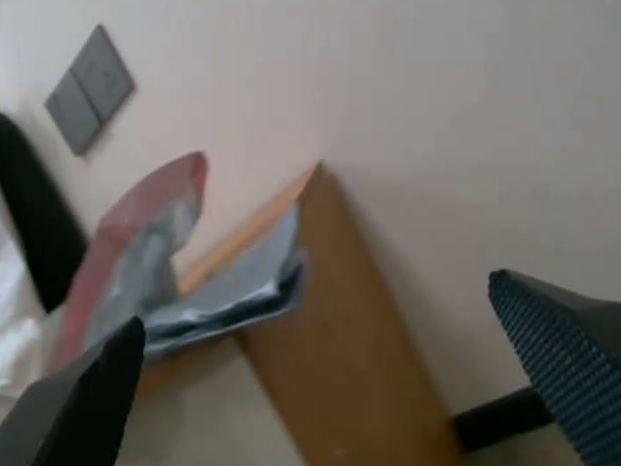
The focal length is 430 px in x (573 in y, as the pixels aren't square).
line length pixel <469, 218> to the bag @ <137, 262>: 452 mm
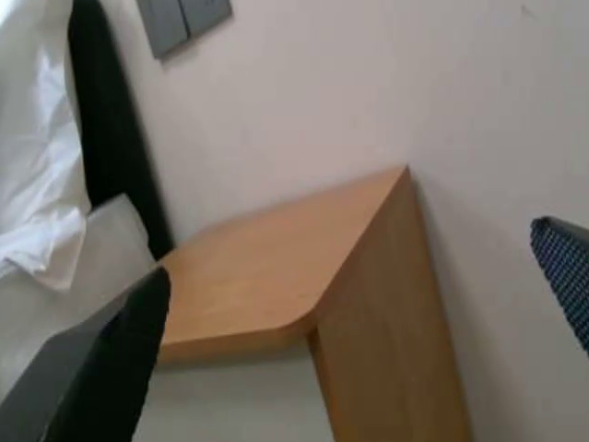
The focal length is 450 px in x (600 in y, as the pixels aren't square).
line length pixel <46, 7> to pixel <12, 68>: 94 mm
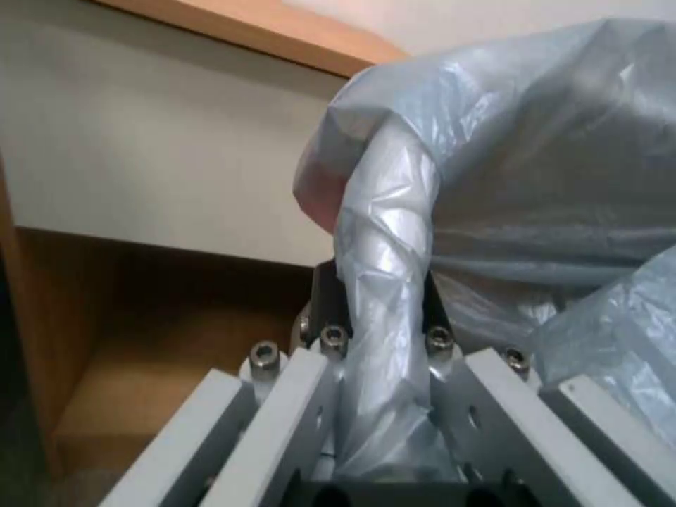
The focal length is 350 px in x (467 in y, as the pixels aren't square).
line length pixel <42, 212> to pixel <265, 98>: 195 mm
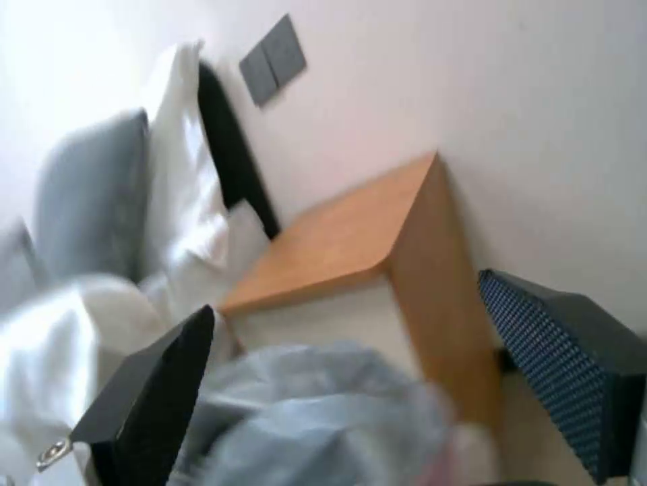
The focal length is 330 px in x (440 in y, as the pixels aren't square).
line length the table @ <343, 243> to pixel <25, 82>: 1546 mm
